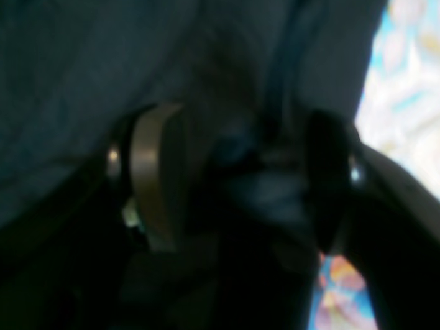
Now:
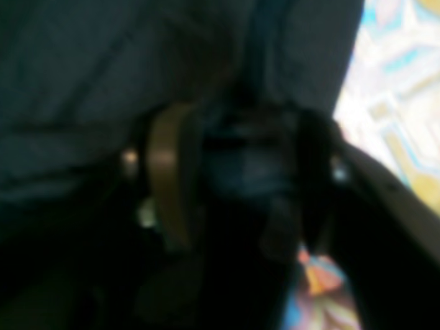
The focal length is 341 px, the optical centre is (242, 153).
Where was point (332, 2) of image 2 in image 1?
[343, 51]
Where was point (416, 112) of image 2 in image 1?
[424, 147]
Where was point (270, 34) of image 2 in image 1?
[288, 80]
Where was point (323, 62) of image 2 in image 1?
[337, 104]
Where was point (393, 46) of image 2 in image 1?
[400, 88]
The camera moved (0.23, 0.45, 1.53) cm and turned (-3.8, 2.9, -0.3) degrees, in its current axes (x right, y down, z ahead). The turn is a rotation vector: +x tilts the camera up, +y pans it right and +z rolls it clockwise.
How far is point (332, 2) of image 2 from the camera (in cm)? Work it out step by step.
In image 1: (343, 51)
Lens distortion: small
Without the rotation = (343, 51) rotated by (3.8, -2.9, 0.3) degrees = (327, 28)
Parallax in y = 28 - 2 = 26 px
Pixels from centre = 28 - 153 = -125 px
Depth = (focal length · move down - pixels from centre · move ahead) / parallax = (341 · 0.45 - (-125) · 1.53) / 26 = (153.45 - (-191.25)) / 26 = 344.7 / 26 = 13.3 cm
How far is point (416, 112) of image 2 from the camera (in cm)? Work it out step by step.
In image 1: (424, 147)
Lens distortion: small
Without the rotation = (424, 147) rotated by (3.8, -2.9, 0.3) degrees = (403, 126)
Parallax in y = 126 - 112 = 14 px
Pixels from centre = 126 - 153 = -27 px
Depth = (focal length · move down - pixels from centre · move ahead) / parallax = (341 · 0.45 - (-27) · 1.53) / 14 = (153.45 - (-41.31)) / 14 = 194.76 / 14 = 13.9 cm
